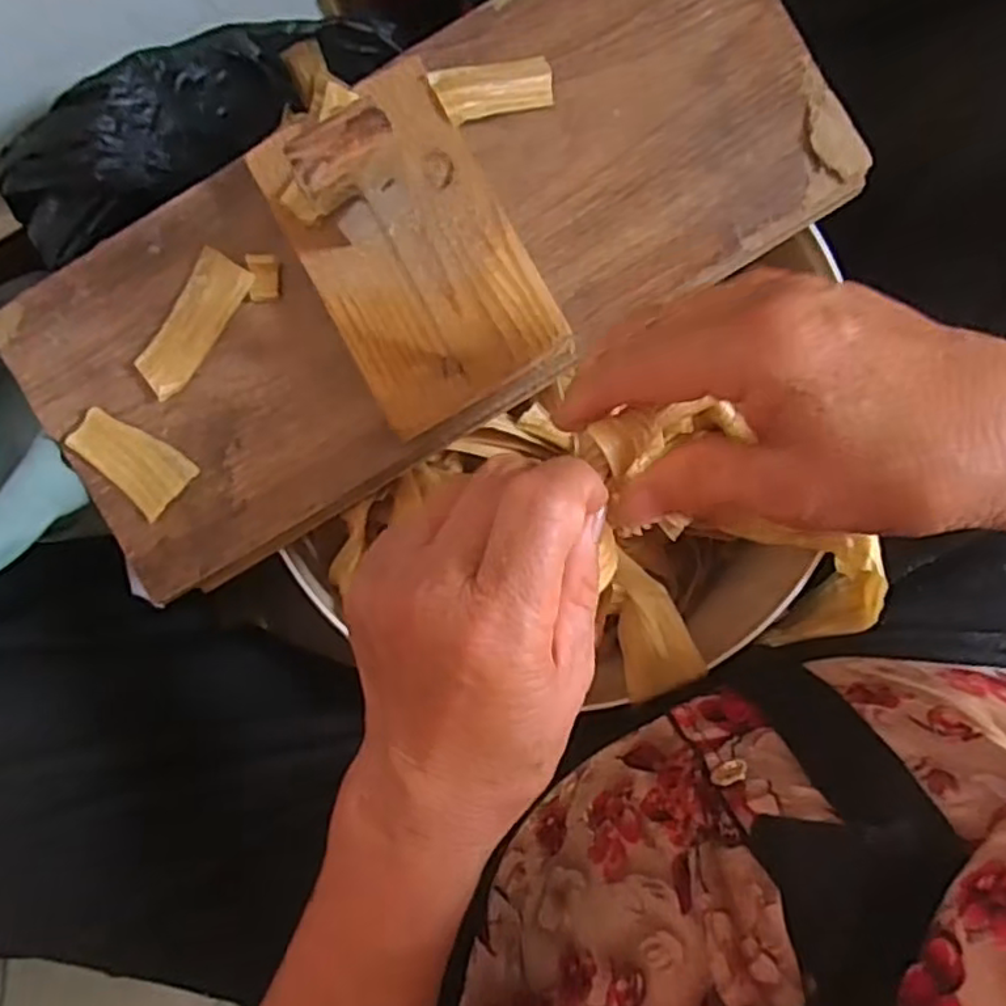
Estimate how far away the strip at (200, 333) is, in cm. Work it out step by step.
Edge pixels: (232, 261), (153, 392)
Real span: about 7.1 cm
Span in the image = sqrt((232 - 153)^2 + (392 - 261)^2) = 153 px
Focal length: about 790 px
Depth = focal length * real span / span in the image = 790 * 7.1 / 153 = 36.7 cm
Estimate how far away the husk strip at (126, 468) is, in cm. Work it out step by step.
Edge pixels: (85, 414), (177, 497)
Real span: about 5.7 cm
Span in the image = sqrt((177 - 85)^2 + (497 - 414)^2) = 124 px
Depth = focal length * real span / span in the image = 790 * 5.7 / 124 = 36.3 cm
